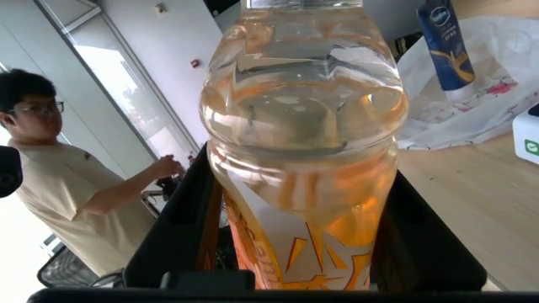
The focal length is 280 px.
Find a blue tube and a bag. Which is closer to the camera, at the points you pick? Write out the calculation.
Blue tube: pixel (436, 15), depth ≈ 49.0 cm
Bag: pixel (446, 123), depth ≈ 42.9 cm
Compare the depths: 42.9 < 49.0
Answer: bag
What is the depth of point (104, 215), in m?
1.30
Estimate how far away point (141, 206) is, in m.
1.51
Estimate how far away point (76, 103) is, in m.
2.38
